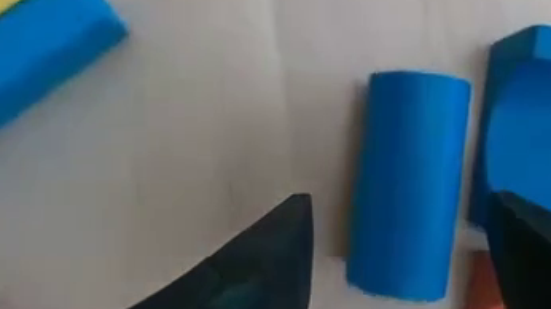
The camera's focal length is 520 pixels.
fingertips → the blue arch located at (542, 126) (centimeters) = 7.4
the blue round bar located at (410, 185) distance from fingertips (centimeters) = 3.1
